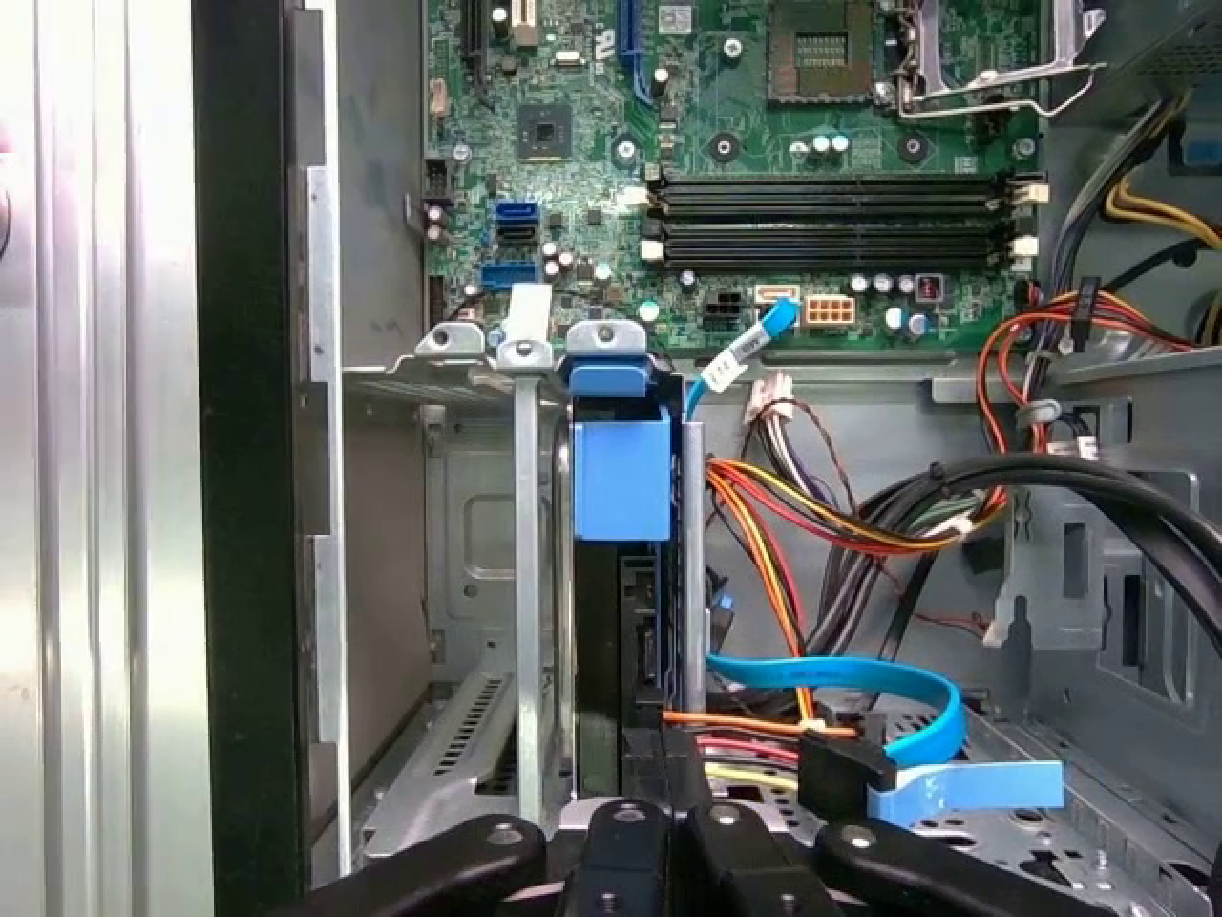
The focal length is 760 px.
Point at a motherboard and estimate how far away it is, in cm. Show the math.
Pixel: (680, 163)
Opposite edges: (426, 177), (1028, 177)
Size in the image = 1028 − 426 = 602 px
Real size ≈ 23.2 cm
Depth = focal length × real size ÷ size in the image = 760 × 23.2 ÷ 602 = 29.3 cm
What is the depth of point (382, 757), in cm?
23.2
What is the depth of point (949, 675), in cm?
31.9
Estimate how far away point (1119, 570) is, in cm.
27.1
